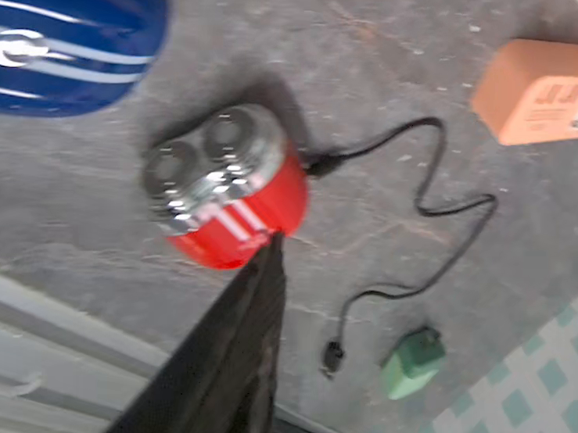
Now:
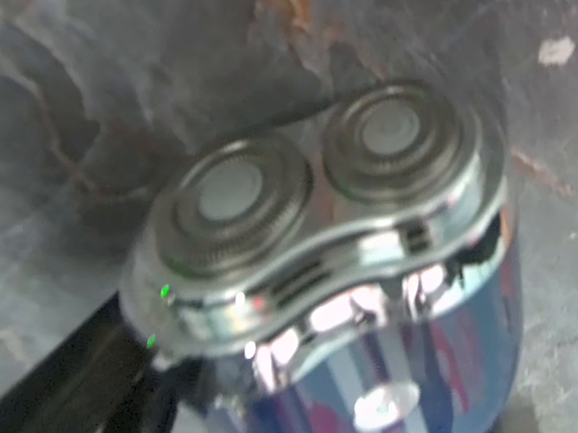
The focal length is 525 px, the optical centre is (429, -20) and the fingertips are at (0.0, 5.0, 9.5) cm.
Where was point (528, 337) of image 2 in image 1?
[261, 21]
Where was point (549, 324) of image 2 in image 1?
[277, 12]
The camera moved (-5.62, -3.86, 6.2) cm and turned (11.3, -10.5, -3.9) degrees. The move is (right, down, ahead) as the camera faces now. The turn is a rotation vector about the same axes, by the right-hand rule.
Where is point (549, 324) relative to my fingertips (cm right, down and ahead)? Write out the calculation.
In image 1: (277, 12)
Lens distortion: small, but non-square pixels can throw off triangulation
Estimated depth ≈ 14.3 cm
Right of the camera ≈ 3.3 cm
Down from the camera ≈ 8.8 cm
Offset = (right, down, depth) - fingertips = (3.3, 8.8, 14.3) - (0.0, 5.0, 9.5) = (3.3, 3.8, 4.8) cm
If I closed now, would that point be between the fingertips? no
